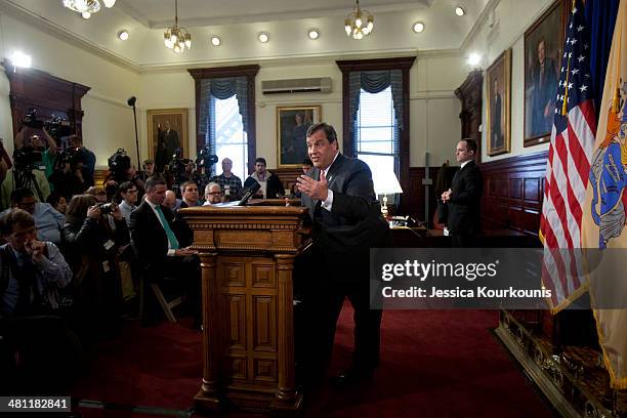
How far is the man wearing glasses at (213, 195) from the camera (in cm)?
440.6
